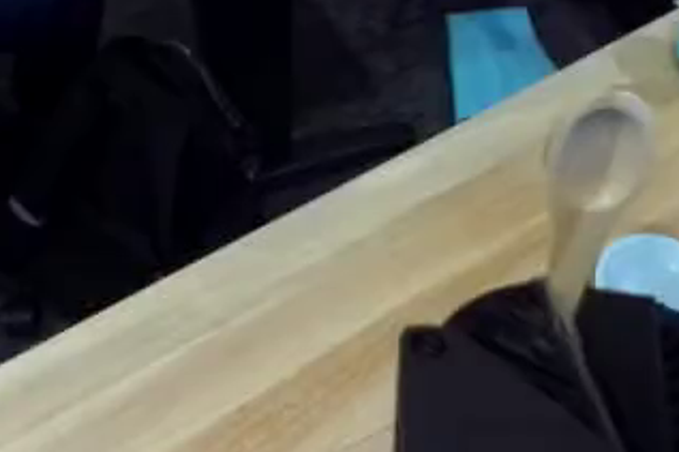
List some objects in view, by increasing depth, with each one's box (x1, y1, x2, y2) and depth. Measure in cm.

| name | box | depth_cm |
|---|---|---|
| black backpack | [17, 39, 261, 317] | 115.0 |
| blue paper | [448, 9, 555, 122] | 184.4 |

